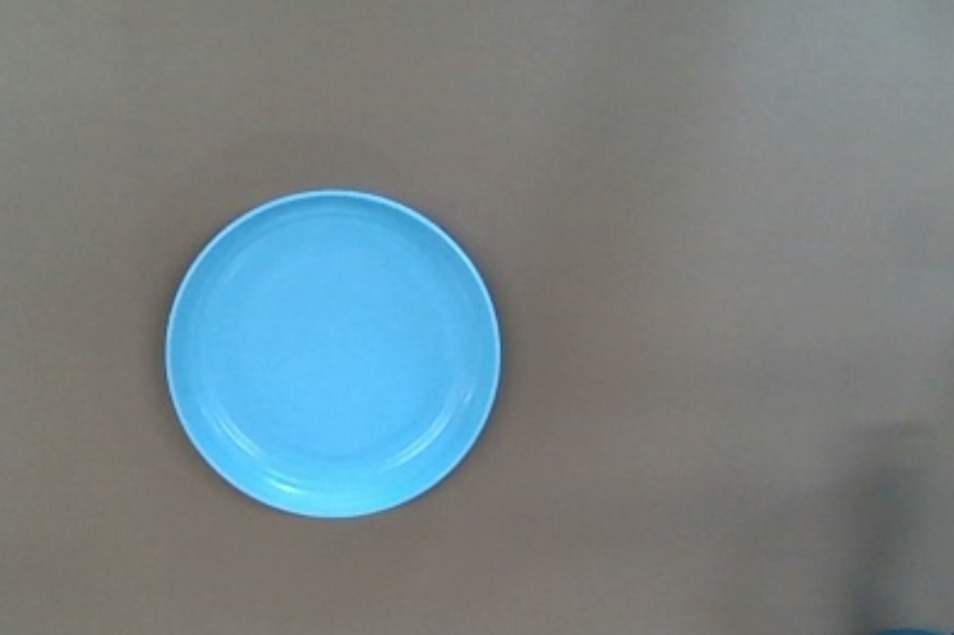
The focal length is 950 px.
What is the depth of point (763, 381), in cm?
60.2
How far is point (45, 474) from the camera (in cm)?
60.7
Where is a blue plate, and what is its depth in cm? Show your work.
Position in the image: (334, 354)
Endpoints: (165, 355), (501, 355)
Apparent size = 501 − 165 = 336 px
Actual size ≈ 20.3 cm
Depth = focal length × actual size / apparent size = 950 × 20.3 / 336 = 57.4 cm
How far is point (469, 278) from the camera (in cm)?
56.7
